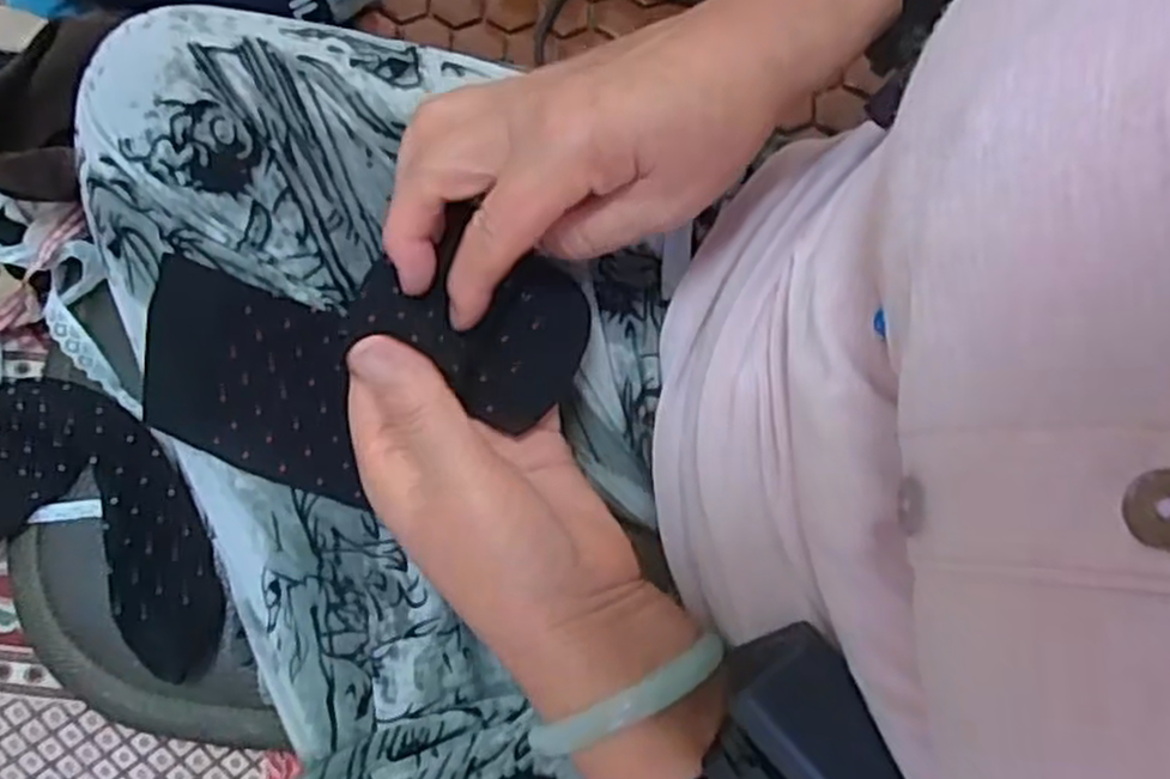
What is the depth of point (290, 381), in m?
0.324
